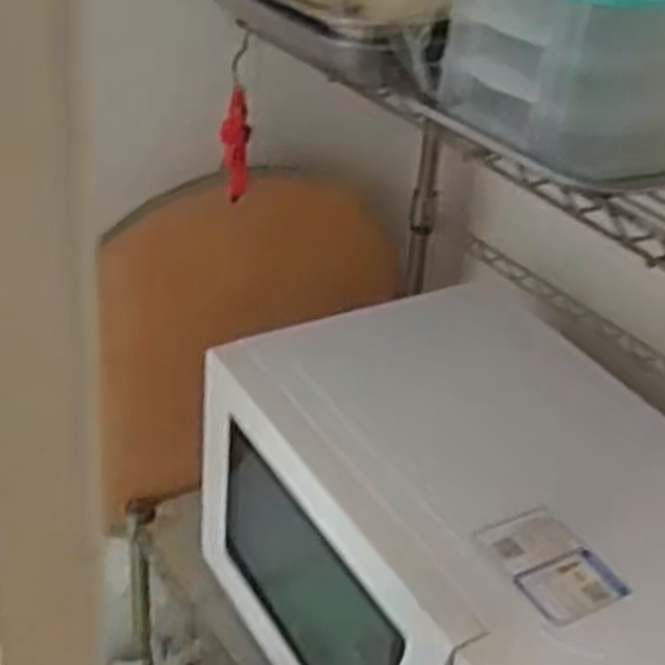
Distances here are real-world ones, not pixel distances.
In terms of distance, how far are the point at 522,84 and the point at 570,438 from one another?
339 mm

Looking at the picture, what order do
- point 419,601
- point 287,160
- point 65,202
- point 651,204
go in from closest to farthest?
1. point 65,202
2. point 651,204
3. point 419,601
4. point 287,160

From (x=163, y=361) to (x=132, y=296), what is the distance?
0.09 meters

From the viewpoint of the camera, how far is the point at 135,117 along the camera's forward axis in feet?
2.88

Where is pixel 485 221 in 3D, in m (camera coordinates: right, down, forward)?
(0.176, -0.127, 1.193)

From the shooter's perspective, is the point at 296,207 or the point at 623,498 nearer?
the point at 623,498

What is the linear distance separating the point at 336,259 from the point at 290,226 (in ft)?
0.21

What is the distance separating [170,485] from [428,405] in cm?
39.8

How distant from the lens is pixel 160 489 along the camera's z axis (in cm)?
114.6

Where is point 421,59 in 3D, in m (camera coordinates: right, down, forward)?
(0.055, -0.169, 0.642)

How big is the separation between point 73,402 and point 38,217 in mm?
57

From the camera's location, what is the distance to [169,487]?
45.33 inches

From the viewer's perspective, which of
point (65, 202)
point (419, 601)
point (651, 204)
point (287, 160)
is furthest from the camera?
point (287, 160)

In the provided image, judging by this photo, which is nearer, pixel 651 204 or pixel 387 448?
pixel 651 204

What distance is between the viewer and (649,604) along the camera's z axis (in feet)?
2.19

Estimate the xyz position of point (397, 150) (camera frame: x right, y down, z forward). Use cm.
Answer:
(6.7, -18.7, 106.6)

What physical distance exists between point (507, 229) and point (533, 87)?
616mm

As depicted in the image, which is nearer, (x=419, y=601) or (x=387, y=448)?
(x=419, y=601)

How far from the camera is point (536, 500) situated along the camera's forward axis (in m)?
0.75

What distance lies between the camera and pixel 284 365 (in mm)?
891

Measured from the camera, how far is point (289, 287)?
1.12 metres

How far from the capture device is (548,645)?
64.0 centimetres

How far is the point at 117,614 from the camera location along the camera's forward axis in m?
1.15
